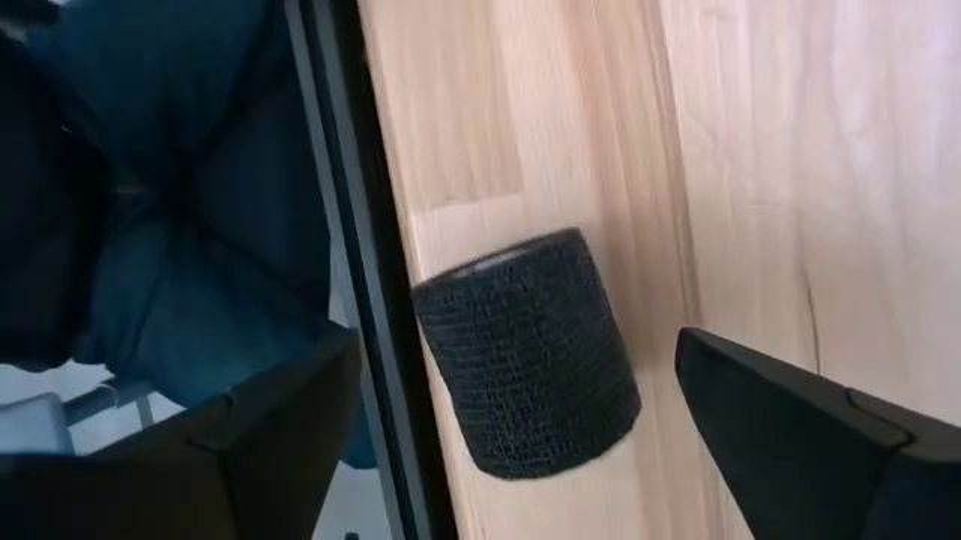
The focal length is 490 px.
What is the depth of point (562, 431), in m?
0.11
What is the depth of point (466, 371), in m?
0.11
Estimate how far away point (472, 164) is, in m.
0.16
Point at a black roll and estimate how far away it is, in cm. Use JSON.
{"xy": [515, 315], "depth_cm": 10.7}
